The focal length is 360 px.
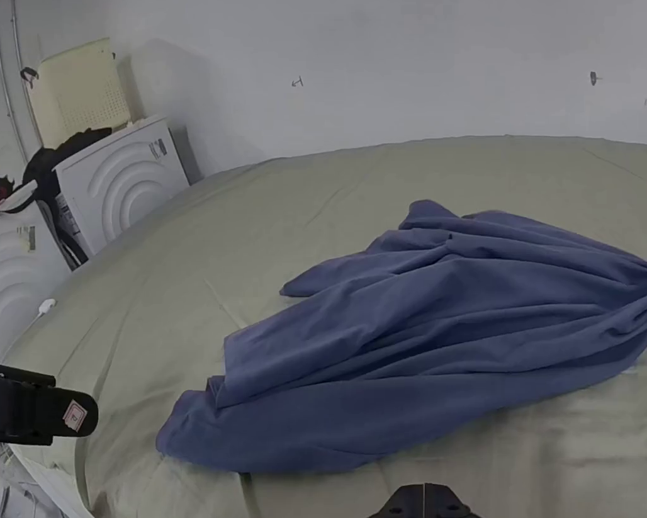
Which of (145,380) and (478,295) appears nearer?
(478,295)

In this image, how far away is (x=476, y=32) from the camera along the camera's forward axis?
36.16 inches

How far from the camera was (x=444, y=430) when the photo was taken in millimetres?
203

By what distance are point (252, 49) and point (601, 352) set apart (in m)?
1.49

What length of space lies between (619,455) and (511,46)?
3.750ft

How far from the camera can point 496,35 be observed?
35.13 inches

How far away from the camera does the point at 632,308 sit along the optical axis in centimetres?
19.6

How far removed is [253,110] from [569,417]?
1.50 meters

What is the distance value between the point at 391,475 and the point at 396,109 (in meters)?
1.18

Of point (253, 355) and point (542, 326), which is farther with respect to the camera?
point (253, 355)

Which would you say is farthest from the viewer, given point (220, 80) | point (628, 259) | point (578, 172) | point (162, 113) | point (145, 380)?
point (162, 113)

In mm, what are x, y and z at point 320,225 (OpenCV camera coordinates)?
(-7, -54, 589)

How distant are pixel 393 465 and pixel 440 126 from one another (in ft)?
3.73

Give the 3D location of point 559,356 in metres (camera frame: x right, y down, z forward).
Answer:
(0.162, 0.064, 0.202)

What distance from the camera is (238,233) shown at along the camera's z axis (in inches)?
27.23

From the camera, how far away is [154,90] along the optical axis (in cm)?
157.8

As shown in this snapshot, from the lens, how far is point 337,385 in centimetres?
24.0

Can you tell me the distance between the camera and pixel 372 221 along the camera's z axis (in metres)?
0.55

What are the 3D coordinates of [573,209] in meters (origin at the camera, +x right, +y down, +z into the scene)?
(0.350, -0.089, 0.429)

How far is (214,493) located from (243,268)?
1.143ft

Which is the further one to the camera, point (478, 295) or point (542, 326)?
point (478, 295)

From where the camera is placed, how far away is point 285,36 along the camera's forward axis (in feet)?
3.94

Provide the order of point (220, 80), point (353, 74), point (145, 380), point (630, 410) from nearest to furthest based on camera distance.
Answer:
point (630, 410), point (145, 380), point (353, 74), point (220, 80)
